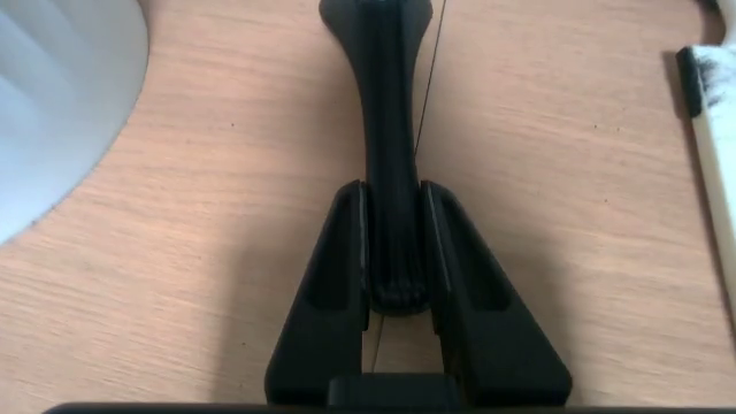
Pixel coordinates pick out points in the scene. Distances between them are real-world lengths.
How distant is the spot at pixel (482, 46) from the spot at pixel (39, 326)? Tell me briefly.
roughly 8.0 inches
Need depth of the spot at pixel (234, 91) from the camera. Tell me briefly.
The camera is 6.1 inches from the spot at pixel (234, 91).
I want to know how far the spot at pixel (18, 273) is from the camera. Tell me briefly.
Approximately 5.6 inches.
